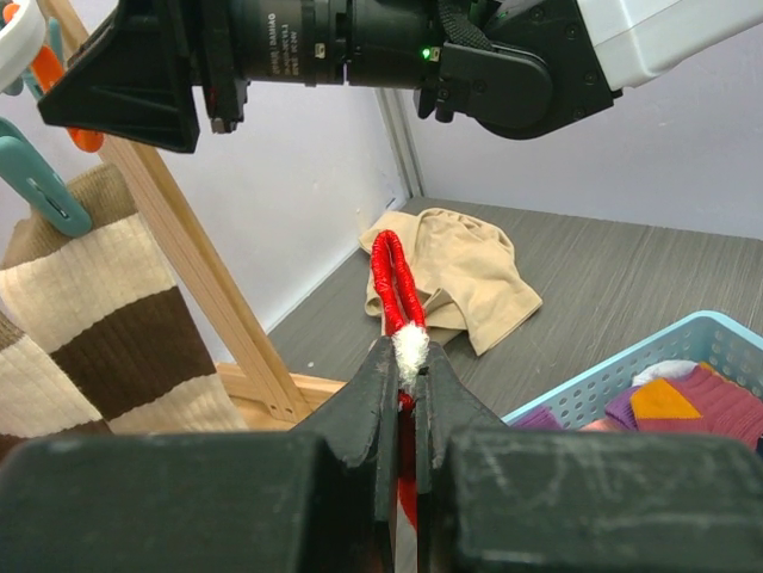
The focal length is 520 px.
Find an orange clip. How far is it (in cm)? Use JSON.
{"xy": [48, 68], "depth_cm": 27.1}
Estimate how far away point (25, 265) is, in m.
0.230
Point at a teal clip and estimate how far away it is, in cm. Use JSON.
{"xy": [8, 154], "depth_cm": 20.3}
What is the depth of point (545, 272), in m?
0.683
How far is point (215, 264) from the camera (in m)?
0.445
